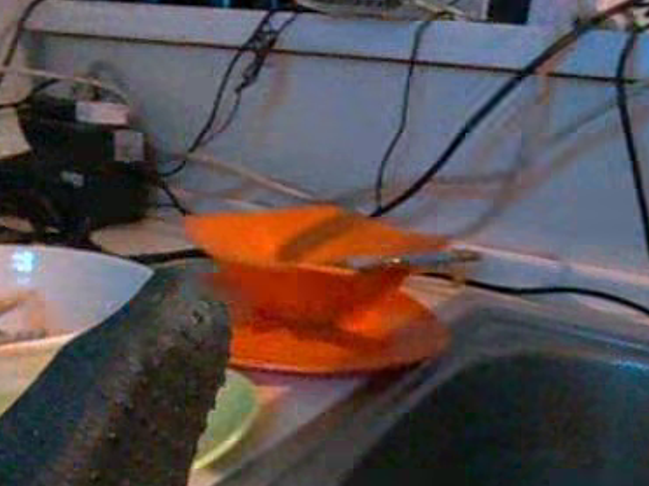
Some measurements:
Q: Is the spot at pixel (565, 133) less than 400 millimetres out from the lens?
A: no
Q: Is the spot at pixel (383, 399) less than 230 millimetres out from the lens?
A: no
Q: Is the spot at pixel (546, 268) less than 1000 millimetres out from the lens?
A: yes
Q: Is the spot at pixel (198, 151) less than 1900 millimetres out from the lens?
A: yes
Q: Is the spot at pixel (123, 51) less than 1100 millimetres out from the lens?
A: yes
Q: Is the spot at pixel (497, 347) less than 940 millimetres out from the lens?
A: yes
